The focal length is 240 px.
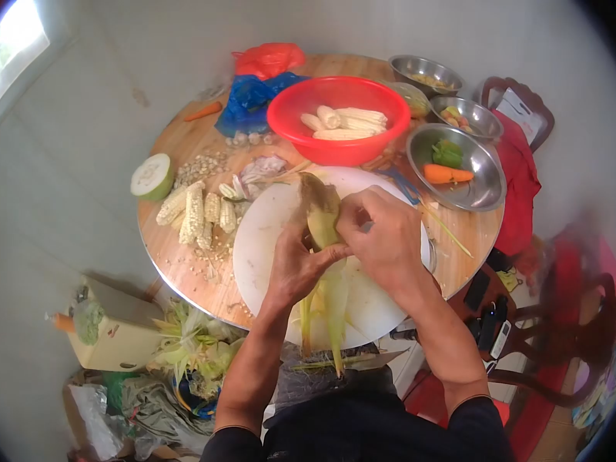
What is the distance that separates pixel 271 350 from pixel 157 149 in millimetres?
907

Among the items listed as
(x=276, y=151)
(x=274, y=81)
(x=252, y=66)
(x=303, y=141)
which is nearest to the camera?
(x=303, y=141)

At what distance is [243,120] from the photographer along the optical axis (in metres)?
0.71

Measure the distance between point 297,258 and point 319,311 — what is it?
0.512 feet

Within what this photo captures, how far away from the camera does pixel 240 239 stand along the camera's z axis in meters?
0.52

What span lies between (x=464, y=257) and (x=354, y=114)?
0.48m

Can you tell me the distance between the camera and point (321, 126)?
63.7cm

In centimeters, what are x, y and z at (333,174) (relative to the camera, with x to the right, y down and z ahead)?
(6.4, -14.0, 58.1)

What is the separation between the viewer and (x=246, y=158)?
0.68m

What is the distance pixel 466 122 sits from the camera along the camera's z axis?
63.3 centimetres

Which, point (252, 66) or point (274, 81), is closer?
point (274, 81)

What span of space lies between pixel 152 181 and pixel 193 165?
0.551 feet

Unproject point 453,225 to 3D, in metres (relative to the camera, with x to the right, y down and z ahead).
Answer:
(0.368, -0.016, 0.517)

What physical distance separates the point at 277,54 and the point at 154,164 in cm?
91.7

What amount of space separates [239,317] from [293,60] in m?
1.25

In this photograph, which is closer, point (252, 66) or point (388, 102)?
point (388, 102)

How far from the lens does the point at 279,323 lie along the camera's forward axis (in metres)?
0.30

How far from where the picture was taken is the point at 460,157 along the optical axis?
55.7 centimetres

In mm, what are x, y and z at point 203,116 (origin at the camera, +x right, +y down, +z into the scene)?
(-449, -505, 881)

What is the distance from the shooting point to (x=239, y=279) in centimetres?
48.1

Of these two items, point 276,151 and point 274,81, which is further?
point 274,81

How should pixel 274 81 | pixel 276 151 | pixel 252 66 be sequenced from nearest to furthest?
pixel 276 151 → pixel 274 81 → pixel 252 66

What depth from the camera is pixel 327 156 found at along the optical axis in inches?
23.56
